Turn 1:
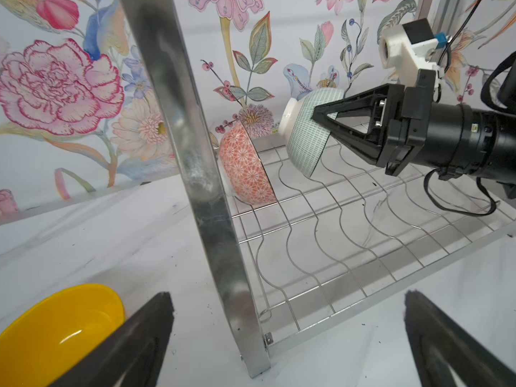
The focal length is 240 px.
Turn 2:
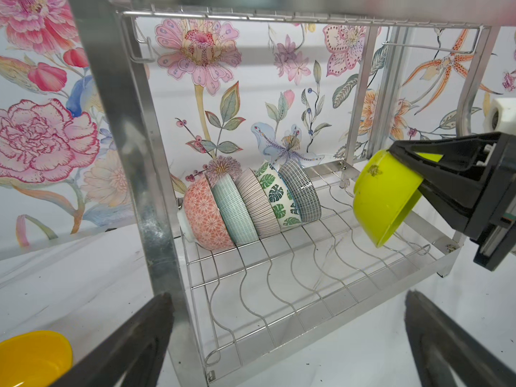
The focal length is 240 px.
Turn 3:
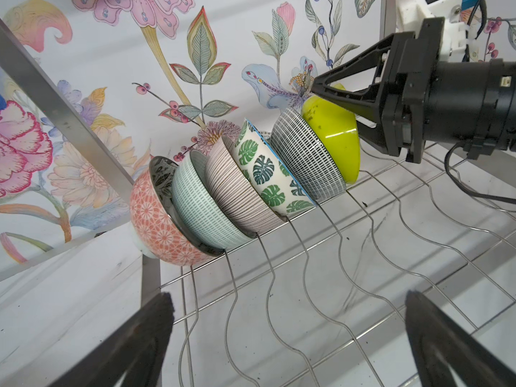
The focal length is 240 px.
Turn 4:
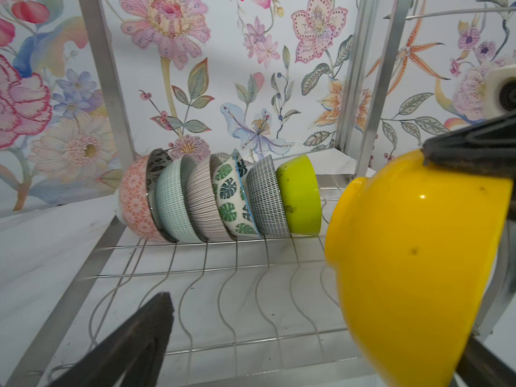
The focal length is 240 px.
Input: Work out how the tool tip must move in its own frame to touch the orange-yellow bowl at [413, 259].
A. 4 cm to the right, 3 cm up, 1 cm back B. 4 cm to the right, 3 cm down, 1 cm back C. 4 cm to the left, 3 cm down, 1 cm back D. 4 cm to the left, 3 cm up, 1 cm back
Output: A
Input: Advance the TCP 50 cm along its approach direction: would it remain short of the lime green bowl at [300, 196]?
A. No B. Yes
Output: A
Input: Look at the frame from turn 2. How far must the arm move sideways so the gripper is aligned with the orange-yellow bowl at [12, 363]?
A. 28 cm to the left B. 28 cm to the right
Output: A
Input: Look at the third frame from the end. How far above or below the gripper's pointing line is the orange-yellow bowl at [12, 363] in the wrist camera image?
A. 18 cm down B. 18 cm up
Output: A
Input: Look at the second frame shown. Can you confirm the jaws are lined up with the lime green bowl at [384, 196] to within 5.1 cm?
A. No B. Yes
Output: A
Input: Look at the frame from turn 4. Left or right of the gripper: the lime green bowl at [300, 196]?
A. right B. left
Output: A
